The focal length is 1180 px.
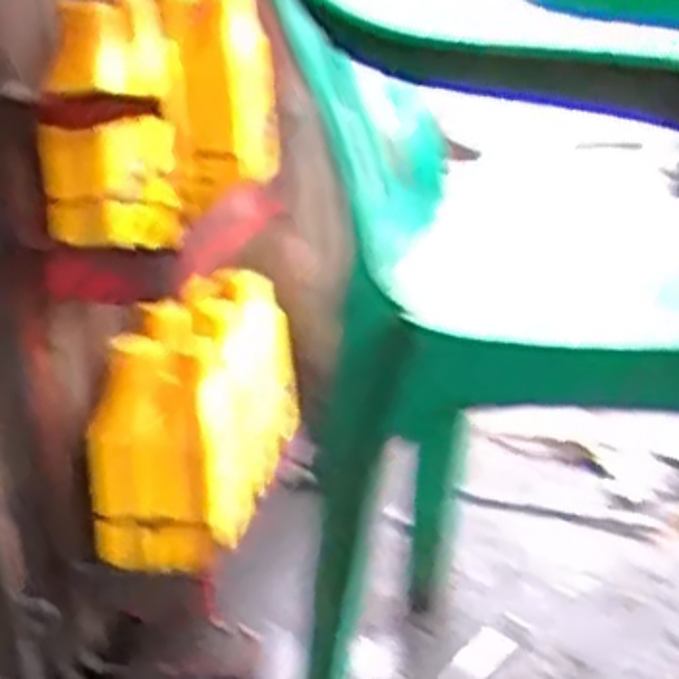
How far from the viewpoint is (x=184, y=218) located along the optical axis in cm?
113.8

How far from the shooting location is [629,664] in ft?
3.715

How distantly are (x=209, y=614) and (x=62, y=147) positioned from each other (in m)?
0.436

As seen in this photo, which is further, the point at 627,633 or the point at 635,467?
the point at 635,467

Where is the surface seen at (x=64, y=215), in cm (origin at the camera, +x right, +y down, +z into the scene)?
(-23.2, -10.5, 102.4)

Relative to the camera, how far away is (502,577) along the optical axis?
1.314m

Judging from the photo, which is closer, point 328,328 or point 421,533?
point 421,533

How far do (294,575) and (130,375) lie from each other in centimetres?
38.4

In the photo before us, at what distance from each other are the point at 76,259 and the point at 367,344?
36.6 cm

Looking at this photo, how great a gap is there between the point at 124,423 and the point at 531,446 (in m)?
0.653

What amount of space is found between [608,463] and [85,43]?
839mm

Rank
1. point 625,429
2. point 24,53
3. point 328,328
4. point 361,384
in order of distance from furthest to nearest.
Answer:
point 625,429, point 328,328, point 24,53, point 361,384

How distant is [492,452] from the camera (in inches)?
62.57

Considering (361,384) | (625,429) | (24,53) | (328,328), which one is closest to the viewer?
(361,384)

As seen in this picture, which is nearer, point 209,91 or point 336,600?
point 336,600

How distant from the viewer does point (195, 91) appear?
117.1 cm

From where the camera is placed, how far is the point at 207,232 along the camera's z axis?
1.219m

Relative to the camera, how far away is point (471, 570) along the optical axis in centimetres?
131.7

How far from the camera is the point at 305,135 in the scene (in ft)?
4.367

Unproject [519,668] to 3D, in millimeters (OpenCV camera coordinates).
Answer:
(173, 317, 1116)

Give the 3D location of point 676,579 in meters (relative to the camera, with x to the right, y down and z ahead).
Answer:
(0.371, 0.265, 1.270)

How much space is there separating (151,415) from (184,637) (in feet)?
0.686

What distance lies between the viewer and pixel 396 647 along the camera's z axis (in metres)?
1.178
